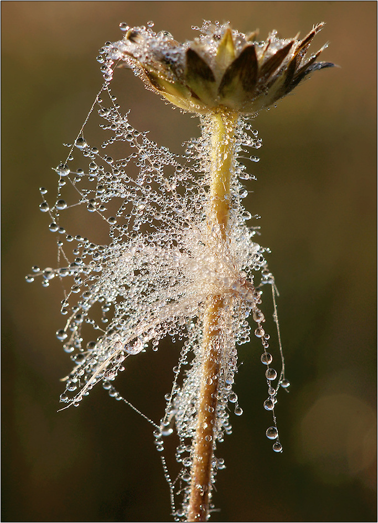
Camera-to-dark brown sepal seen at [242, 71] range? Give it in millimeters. about 41mm
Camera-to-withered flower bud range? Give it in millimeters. about 41mm
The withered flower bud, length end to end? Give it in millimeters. about 15mm
